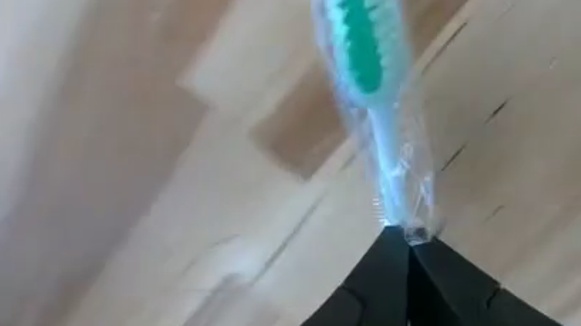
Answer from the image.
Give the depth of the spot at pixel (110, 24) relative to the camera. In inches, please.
roughly 5.1 inches
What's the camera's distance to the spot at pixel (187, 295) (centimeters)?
roughly 15.2 centimeters
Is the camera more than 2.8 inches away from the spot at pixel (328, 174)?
yes
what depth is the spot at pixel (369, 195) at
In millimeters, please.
roughly 123 millimeters
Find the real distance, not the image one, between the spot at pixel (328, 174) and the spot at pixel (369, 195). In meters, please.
roughly 0.013 meters
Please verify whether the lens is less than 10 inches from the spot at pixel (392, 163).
yes
